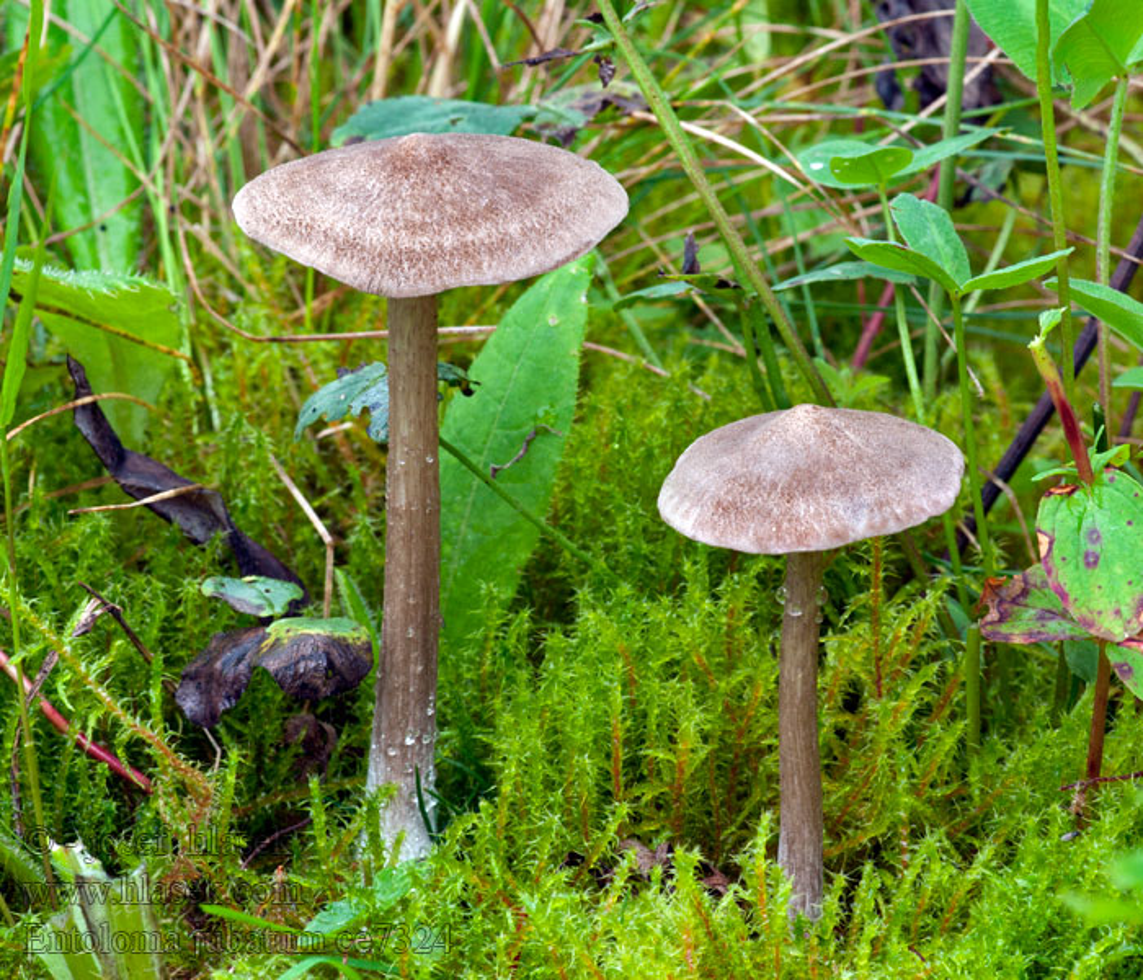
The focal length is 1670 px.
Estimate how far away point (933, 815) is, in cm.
22.0
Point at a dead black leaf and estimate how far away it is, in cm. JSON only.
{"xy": [162, 479], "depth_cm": 24.6}
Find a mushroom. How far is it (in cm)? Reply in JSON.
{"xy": [410, 262], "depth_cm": 18.9}
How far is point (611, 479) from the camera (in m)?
0.274
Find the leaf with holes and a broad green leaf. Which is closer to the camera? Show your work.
Leaf with holes: pixel (1026, 611), depth ≈ 20.4 cm
Broad green leaf: pixel (500, 435), depth ≈ 25.5 cm
Comparison: 20.4 < 25.5
Closer to the camera: leaf with holes
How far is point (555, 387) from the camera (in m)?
0.256
